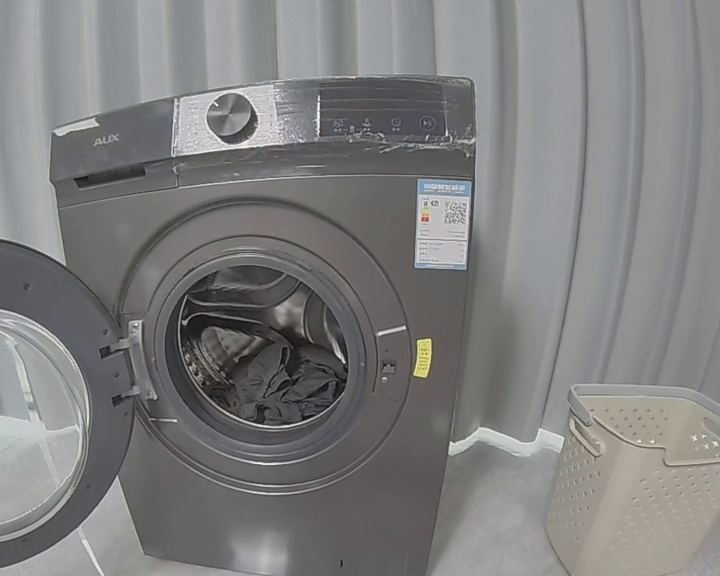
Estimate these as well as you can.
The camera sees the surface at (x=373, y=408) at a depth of 0.565 meters.
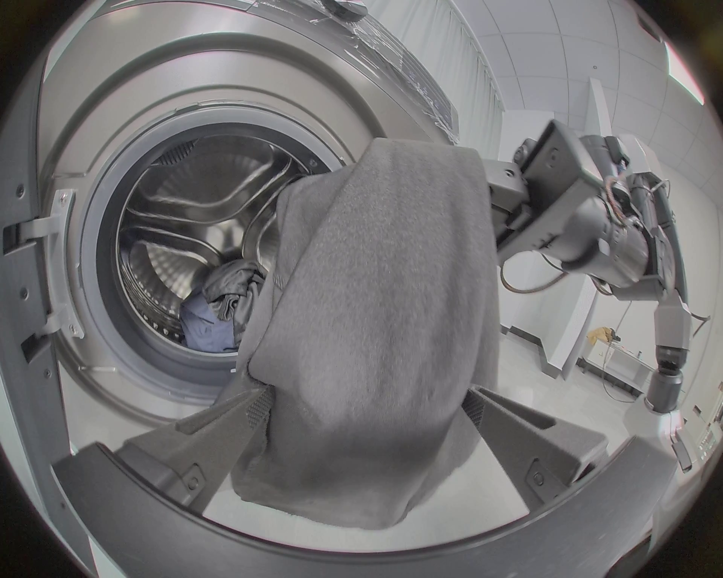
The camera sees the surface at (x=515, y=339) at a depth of 1.800 meters.
